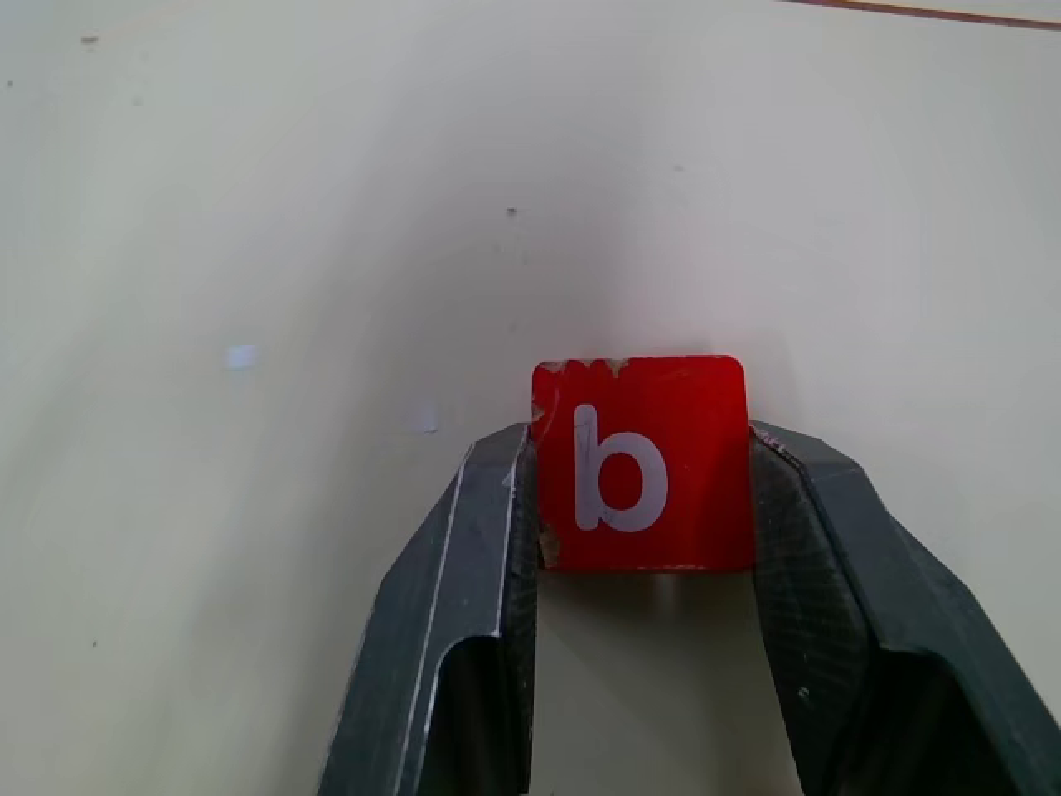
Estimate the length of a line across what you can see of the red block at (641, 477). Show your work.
Real span: about 3.1 cm
Endpoints: (637, 358), (645, 570)
Apparent span = sqrt((645 - 637)^2 + (570 - 358)^2) = 212 px
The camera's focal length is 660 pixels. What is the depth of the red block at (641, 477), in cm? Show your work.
Depth = focal length * real span / apparent span = 660 * 3.1 / 212 = 9.7 cm
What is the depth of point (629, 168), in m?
0.133
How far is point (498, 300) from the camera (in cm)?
12.3
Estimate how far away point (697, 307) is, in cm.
11.9
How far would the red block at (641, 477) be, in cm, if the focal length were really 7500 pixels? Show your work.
Depth = focal length * real span / apparent span = 7500 * 3.1 / 212 = 109.7 cm
